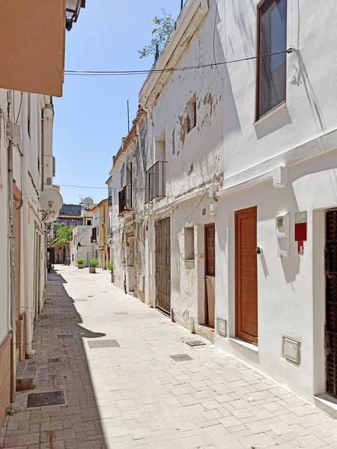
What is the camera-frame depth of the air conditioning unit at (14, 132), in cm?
442.2
